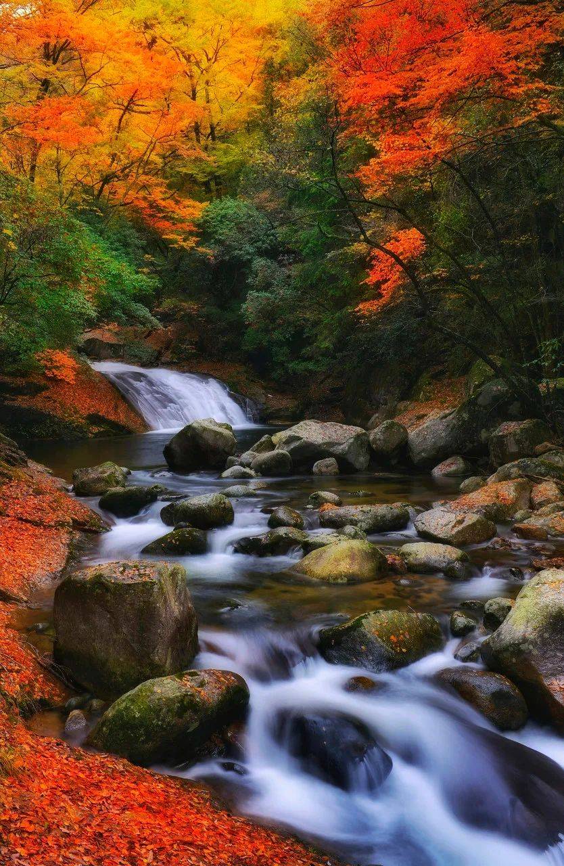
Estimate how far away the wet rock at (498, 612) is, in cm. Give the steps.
Endpoints: (505, 597), (485, 628)
True size ≈ 34.6 cm
Size in pixels = √((505 − 485)² + (628 − 597)²) = 37 px
Focal length ≈ 580 px
Depth = focal length × true size ÷ size in pixels = 580 × 34.6 ÷ 37 = 542.4 cm
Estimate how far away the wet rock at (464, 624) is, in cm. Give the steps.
Endpoints: (449, 624), (477, 624)
True size ≈ 26.6 cm
Size in pixels = 477 − 449 = 28 px
Depth = focal length × true size ÷ size in pixels = 580 × 26.6 ÷ 28 = 551.0 cm
